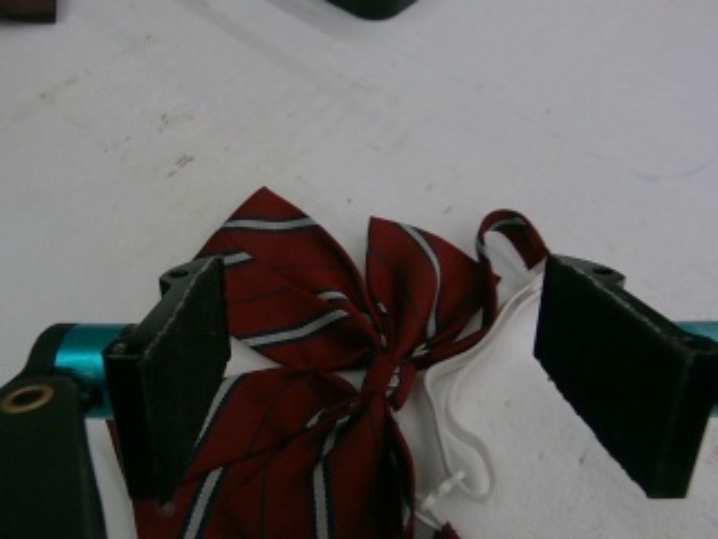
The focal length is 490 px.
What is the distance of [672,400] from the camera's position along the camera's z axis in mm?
73

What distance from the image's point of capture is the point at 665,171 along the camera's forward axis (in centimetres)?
24.0

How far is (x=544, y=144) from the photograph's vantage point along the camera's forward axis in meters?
0.247

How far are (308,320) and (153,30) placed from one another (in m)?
0.221

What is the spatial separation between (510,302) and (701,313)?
0.247 ft

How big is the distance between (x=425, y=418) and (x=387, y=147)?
5.23 inches

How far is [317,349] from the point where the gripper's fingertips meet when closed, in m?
0.077

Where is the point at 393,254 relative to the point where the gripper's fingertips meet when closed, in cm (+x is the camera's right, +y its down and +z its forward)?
(1.1, -1.2, 7.9)

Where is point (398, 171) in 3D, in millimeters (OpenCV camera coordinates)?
(18, -47, 235)

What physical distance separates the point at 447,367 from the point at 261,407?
0.070m

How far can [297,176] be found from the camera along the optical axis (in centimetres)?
23.1

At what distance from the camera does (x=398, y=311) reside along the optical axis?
18.1cm

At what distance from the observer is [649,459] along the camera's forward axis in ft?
0.257

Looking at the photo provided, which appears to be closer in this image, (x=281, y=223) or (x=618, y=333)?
(x=618, y=333)

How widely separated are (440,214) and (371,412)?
0.329 ft

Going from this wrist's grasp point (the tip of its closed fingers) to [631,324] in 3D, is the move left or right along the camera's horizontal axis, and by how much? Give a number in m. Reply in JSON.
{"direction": "right", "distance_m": 0.041}

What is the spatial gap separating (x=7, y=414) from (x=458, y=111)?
244 mm

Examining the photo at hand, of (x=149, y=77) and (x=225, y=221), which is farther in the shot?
(x=149, y=77)

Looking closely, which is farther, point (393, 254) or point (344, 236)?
point (344, 236)

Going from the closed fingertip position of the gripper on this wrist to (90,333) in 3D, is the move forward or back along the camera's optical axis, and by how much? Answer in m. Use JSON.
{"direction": "back", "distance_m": 0.037}

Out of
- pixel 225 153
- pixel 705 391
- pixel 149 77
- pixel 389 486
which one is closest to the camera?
pixel 705 391

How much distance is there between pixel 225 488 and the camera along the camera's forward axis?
153mm

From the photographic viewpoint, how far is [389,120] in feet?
0.829

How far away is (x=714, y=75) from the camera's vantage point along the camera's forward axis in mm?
278

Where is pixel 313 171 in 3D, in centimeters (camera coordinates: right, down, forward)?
(-2.2, -4.7, 23.3)

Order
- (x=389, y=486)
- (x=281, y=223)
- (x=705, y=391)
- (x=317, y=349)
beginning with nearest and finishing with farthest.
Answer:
1. (x=705, y=391)
2. (x=389, y=486)
3. (x=317, y=349)
4. (x=281, y=223)

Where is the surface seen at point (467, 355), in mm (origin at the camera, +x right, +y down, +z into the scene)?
(41, 33, 188)
